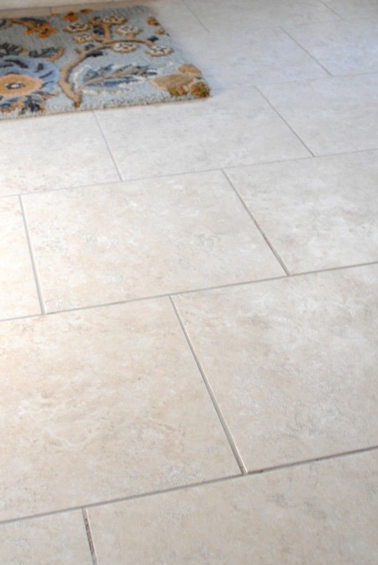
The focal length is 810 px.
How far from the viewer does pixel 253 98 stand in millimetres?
2079

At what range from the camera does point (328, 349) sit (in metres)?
1.27

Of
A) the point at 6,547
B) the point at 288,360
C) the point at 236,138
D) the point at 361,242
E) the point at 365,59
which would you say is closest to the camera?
the point at 6,547

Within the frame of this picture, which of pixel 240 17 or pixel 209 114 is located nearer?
pixel 209 114

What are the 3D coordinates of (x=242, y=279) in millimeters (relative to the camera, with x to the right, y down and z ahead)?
(94, -6, 1425)

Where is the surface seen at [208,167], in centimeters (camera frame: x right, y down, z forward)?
(4, -25, 177)

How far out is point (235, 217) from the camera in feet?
5.24

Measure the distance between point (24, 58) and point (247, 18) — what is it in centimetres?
74

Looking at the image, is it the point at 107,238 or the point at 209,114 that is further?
the point at 209,114

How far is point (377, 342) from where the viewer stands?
1.29 m

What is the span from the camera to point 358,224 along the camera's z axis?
158 cm

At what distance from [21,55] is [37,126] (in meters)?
0.46

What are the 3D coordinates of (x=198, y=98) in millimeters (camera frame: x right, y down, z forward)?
(26, -475, 2079)

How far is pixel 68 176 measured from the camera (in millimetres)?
1733

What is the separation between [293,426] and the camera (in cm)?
114

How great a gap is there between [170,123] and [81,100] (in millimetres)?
260

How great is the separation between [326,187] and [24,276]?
67 cm

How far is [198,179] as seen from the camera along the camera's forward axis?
1724 millimetres

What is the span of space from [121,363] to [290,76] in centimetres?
124

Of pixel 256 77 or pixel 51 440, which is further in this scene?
pixel 256 77

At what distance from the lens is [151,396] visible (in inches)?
46.7

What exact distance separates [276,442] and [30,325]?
458 mm

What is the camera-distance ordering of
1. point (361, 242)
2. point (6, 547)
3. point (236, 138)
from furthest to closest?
point (236, 138)
point (361, 242)
point (6, 547)
